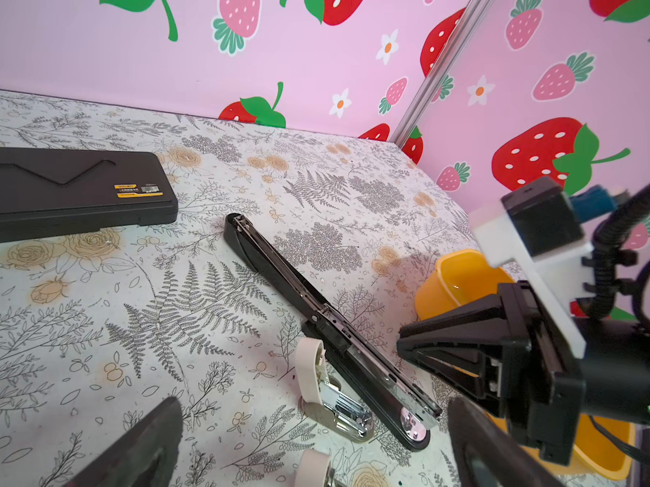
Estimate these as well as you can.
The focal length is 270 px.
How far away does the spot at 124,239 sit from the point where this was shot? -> Approx. 25.9 cm
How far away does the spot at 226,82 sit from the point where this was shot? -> Approx. 48.9 cm
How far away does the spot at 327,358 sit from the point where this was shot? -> Approx. 26.7 cm
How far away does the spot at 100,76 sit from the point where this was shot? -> Approx. 38.7 cm
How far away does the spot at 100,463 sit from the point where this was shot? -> Approx. 6.2 cm
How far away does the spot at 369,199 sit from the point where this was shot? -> Approx. 52.9 cm
